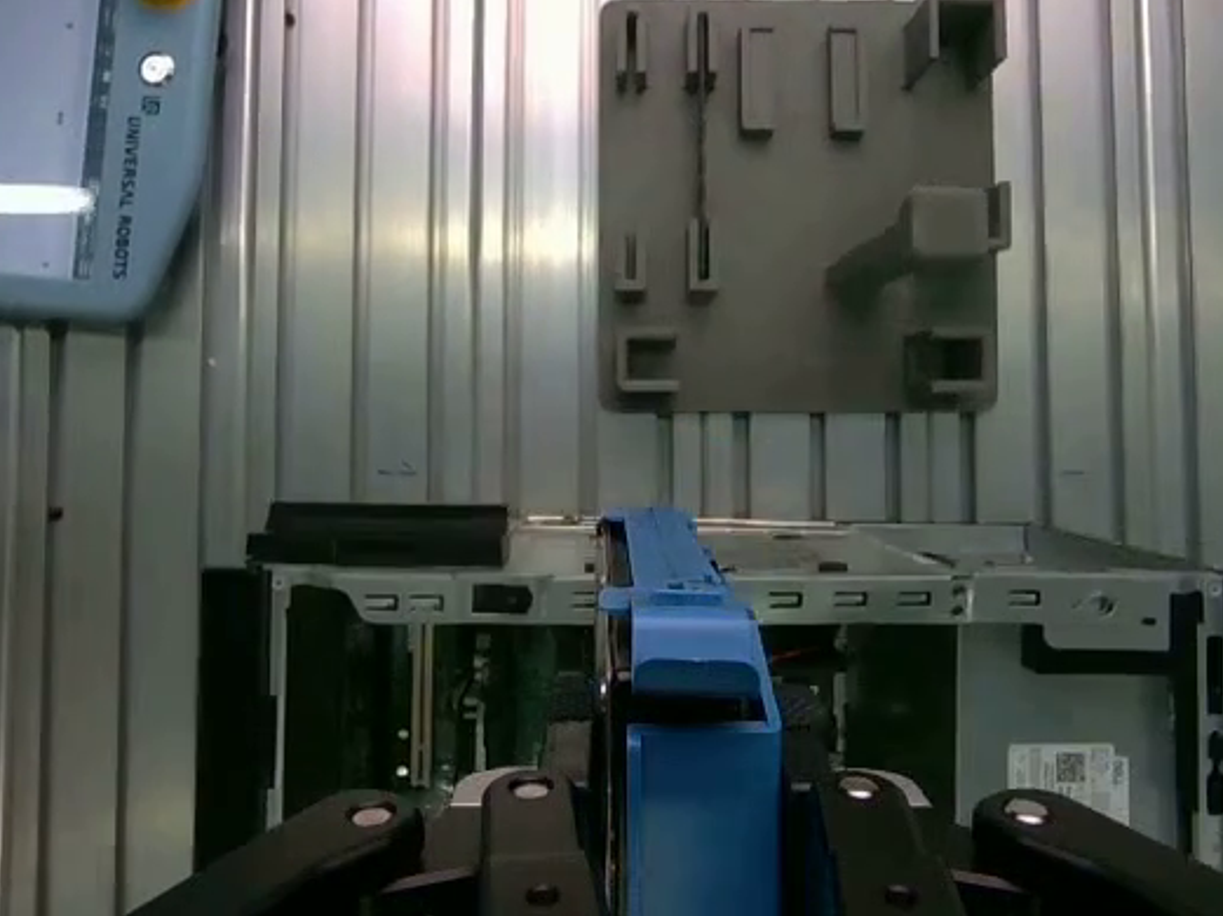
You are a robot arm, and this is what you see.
> Tell me how wide the grey holder near [806, 210] is.
[A] 83.7 cm
[B] 9.8 cm
[C] 20.1 cm
[D] 41.0 cm
C
